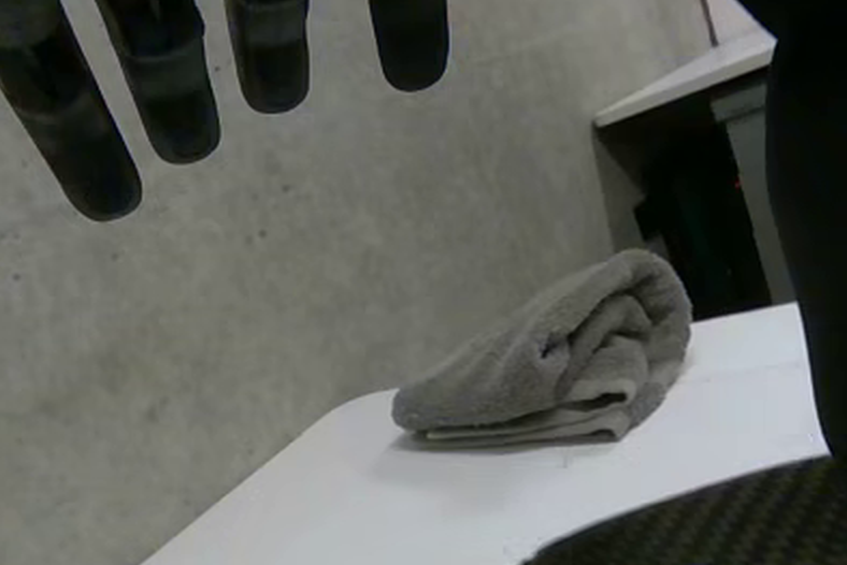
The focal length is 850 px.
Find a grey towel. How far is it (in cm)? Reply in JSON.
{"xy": [555, 377], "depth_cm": 57.5}
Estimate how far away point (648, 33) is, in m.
2.051
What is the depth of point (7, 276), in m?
0.683
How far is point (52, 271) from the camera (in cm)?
71.5
